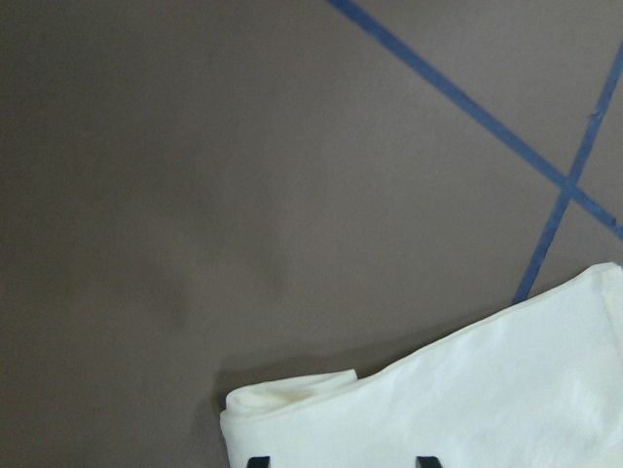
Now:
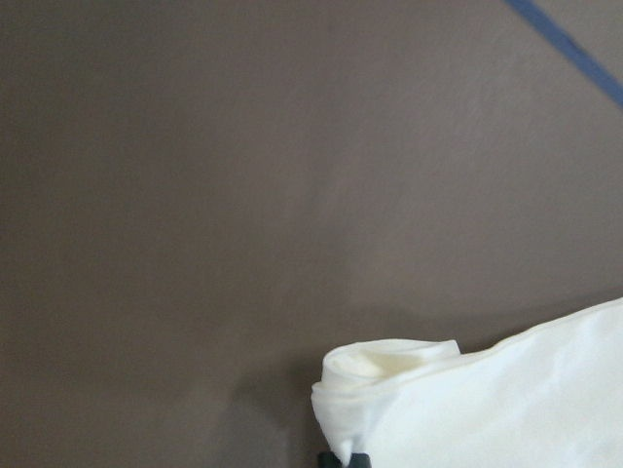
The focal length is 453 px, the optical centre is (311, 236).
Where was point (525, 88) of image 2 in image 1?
[427, 133]
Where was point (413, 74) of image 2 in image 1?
[338, 124]
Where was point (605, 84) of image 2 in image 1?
[492, 128]
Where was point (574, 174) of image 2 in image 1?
[466, 200]
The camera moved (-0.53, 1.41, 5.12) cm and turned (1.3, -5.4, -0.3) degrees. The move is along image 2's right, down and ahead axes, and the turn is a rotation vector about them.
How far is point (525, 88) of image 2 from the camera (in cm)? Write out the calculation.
Match in image 1: (427, 133)
Lens distortion: small
With the camera's turn undone = (427, 133) rotated by (-1.3, 5.4, 0.3) degrees = (474, 142)
Disparity in y = 142 - 88 = 54 px
Pixels from centre = 142 - 236 = -94 px
Depth = (focal length · move down - pixels from centre · move ahead) / disparity = (453 · 1.41 - (-94) · 5.12) / 54 = (638.73 - (-481.28)) / 54 = 1120.01 / 54 = 20.7 cm
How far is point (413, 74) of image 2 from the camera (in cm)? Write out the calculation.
Match in image 1: (338, 124)
Lens distortion: small
With the camera's turn undone = (338, 124) rotated by (-1.3, 5.4, 0.3) degrees = (382, 134)
Disparity in y = 134 - 74 = 60 px
Pixels from centre = 134 - 236 = -102 px
Depth = (focal length · move down - pixels from centre · move ahead) / disparity = (453 · 1.41 - (-102) · 5.12) / 60 = (638.73 - (-522.24)) / 60 = 1160.97 / 60 = 19.3 cm
